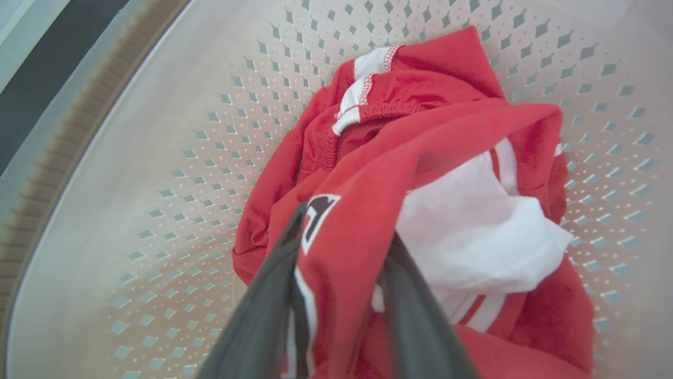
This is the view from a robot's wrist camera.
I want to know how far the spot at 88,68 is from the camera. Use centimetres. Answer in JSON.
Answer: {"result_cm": 12.4}
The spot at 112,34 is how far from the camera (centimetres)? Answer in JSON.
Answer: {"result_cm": 12.4}
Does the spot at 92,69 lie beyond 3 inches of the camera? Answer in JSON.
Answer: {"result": true}
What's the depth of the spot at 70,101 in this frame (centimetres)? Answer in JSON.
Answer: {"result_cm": 12.4}
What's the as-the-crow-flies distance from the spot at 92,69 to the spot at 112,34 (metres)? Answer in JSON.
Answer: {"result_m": 0.021}
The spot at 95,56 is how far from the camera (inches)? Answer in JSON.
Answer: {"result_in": 4.9}
